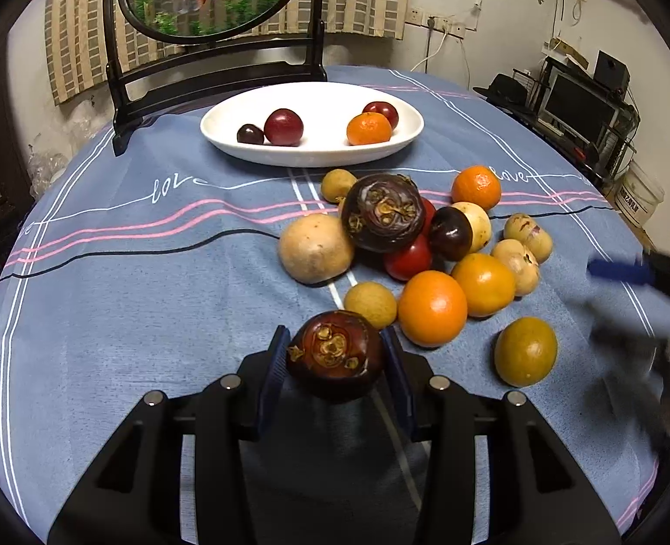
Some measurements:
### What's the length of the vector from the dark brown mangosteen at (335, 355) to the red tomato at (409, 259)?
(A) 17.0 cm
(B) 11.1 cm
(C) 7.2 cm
C

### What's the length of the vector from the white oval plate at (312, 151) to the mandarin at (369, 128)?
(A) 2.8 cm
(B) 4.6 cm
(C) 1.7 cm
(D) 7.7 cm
D

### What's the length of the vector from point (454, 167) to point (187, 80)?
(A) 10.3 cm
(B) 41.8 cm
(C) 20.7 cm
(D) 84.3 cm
B

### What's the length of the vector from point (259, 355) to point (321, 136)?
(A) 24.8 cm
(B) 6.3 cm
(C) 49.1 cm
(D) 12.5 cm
A

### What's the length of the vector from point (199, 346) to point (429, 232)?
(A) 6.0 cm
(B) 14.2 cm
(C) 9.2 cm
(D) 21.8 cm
B

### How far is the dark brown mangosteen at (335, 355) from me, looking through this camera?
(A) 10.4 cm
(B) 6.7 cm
A

